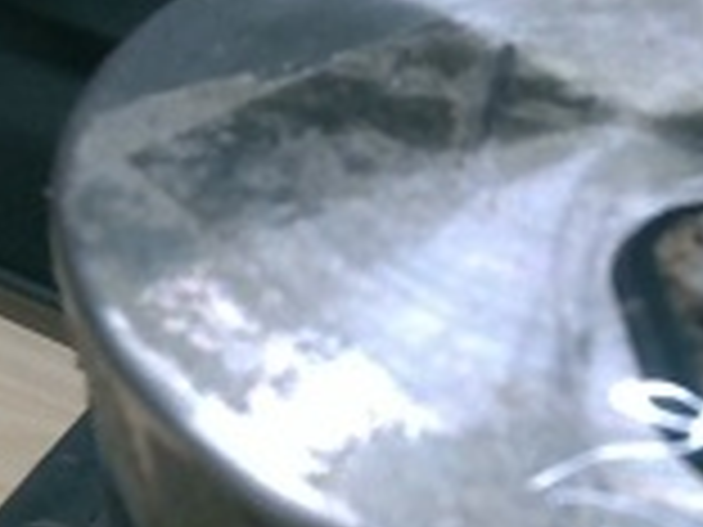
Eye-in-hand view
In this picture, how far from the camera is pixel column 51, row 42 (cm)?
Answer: Pixel column 51, row 42 sits about 33.5 cm away.
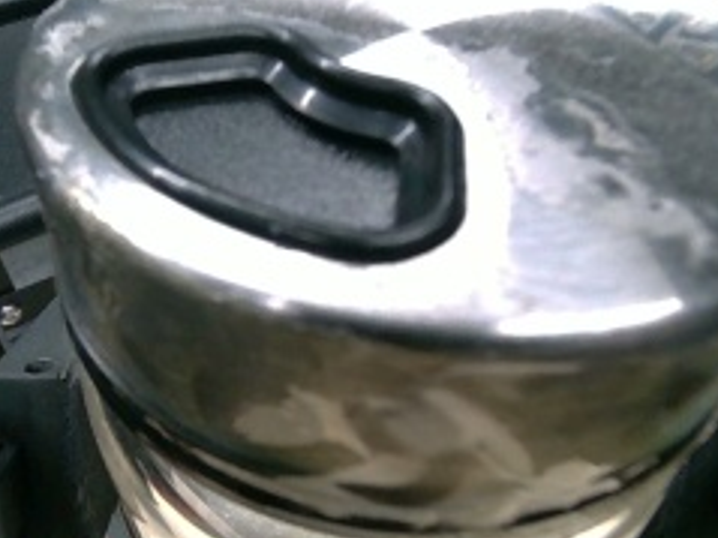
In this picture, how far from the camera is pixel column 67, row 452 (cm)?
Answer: Pixel column 67, row 452 sits about 7.3 cm away.
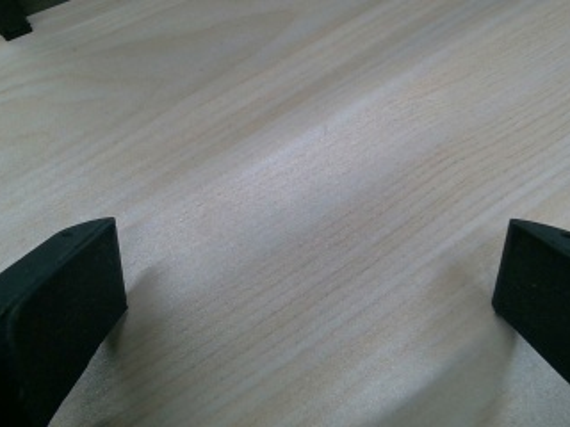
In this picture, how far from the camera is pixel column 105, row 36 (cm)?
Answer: Pixel column 105, row 36 sits about 17.1 cm away.
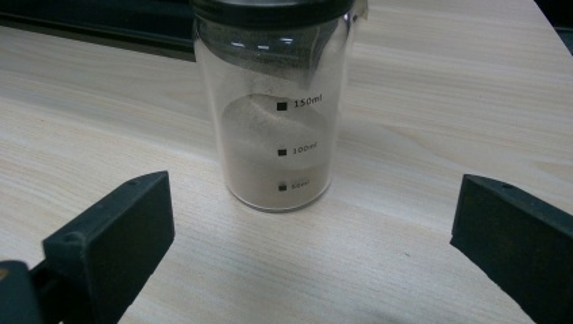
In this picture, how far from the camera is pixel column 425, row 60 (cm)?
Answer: Pixel column 425, row 60 sits about 28.4 cm away.
